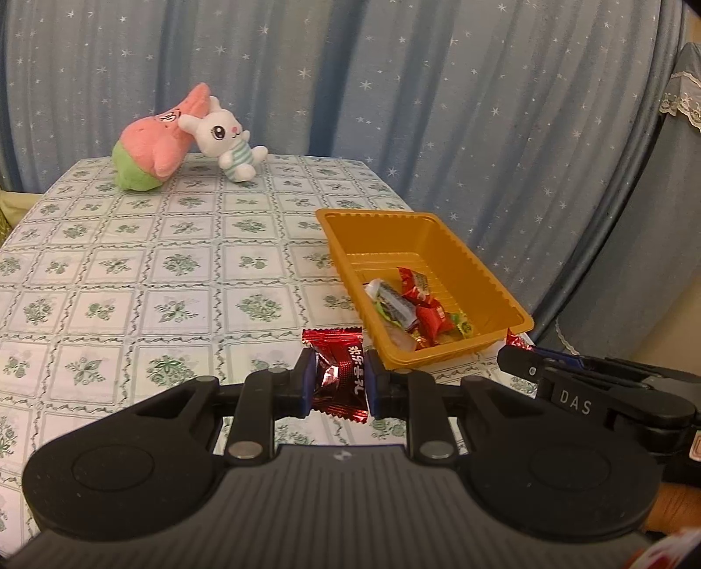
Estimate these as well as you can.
Input: What's the length of the vector from pixel [586, 148] to pixel [234, 440] (cm)? No need to be exact. Return JSON.
Output: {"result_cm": 132}
Input: In this photo, does pixel [543, 118] lie less than 200 centimeters from the point the shot was taken from? Return JSON.
Output: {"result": true}
Input: What's the camera depth reading for pixel [235, 142] (cm)? No need to be exact. Return JSON.
Output: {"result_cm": 58}
Input: What's the z-distance of pixel [339, 454] from the camera (cm)? No need to be exact. Return JSON.
Output: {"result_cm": 6}
Input: Now find how far pixel [203, 84] is from pixel [543, 118]. Report lengths in cm. No need to be exact. Return JSON.
Output: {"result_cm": 102}
Input: Measure the straight-line distance from pixel [430, 30] to pixel [235, 142]. Report lengths in cm. No need to be exact. Return JSON.
Output: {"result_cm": 63}
Input: Pixel [234, 440] or pixel [586, 148]: which one is nearer the camera? Return JSON.
Output: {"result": "pixel [234, 440]"}
Input: Between pixel [203, 84] and pixel [430, 30], which is further from where the shot was taken? Return JSON.
Output: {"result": "pixel [430, 30]"}
